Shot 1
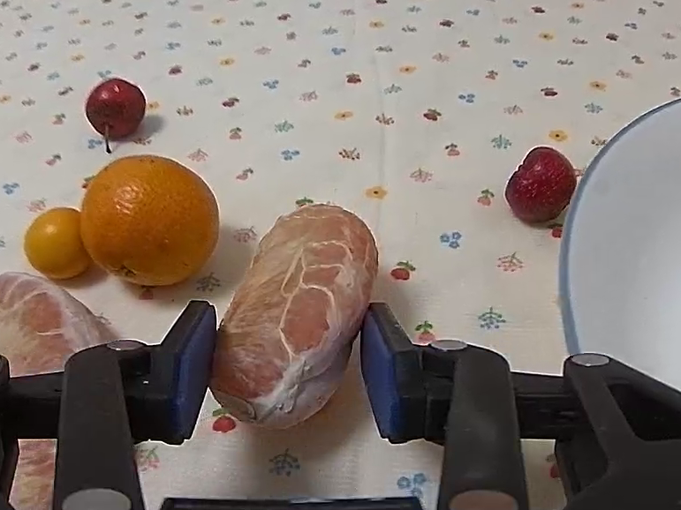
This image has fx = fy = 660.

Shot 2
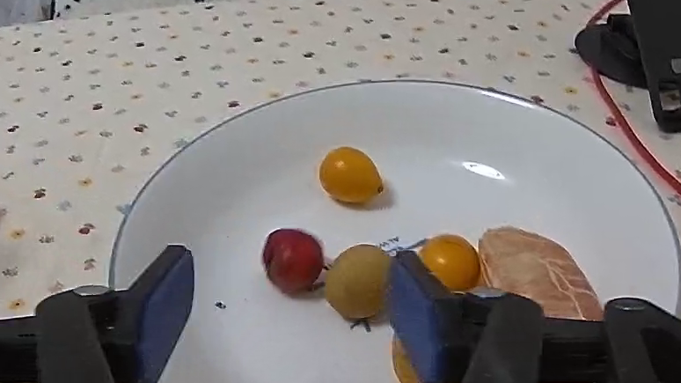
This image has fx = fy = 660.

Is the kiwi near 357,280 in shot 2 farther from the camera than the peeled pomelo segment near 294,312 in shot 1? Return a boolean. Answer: true
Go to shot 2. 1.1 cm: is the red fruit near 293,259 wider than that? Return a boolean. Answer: true
